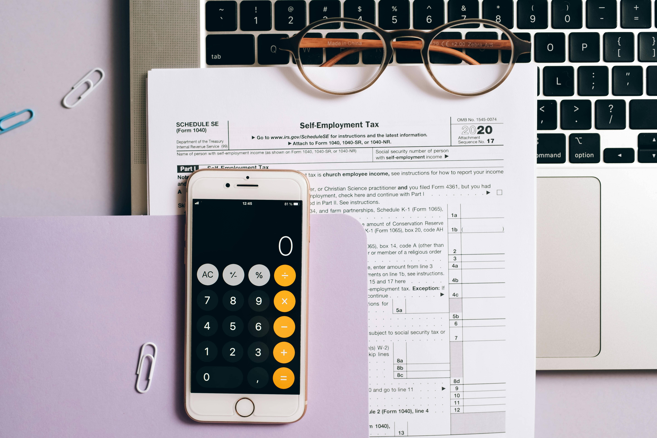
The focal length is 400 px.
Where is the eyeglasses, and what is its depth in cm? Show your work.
Position in the image: (410, 47)
Opposite edges: (276, 45), (529, 51)
Size in the image = √((529 − 276)² + (51 − 45)²) = 253 px
True size ≈ 14.4 cm
Depth = focal length × true size ÷ size in the image = 400 × 14.4 ÷ 253 = 22.8 cm
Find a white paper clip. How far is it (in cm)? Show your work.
Position in the image: (141, 364)
Opposite edges: (140, 393), (150, 342)
Size in the image = √((150 − 140)² + (393 − 342)²) = 52 px
True size ≈ 2.7 cm
Depth = focal length × true size ÷ size in the image = 400 × 2.7 ÷ 52 = 20.8 cm
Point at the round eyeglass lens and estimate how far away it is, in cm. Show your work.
Position in the image: (470, 57)
Opposite edges: (429, 64), (511, 51)
Size in the image = √((511 − 429)² + (64 − 51)²) = 83 px
True size ≈ 4.8 cm
Depth = focal length × true size ÷ size in the image = 400 × 4.8 ÷ 83 = 23.1 cm
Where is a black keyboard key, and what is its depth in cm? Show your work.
Position in the image: (230, 50)
Opposite edges: (205, 50), (255, 49)
Size in the image = √((255 − 205)² + (50 − 49)²) = 50 px
True size ≈ 2.8 cm
Depth = focal length × true size ÷ size in the image = 400 × 2.8 ÷ 50 = 22.4 cm
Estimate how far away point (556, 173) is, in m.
0.239
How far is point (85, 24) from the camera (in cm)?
23.9
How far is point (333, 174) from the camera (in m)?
0.224
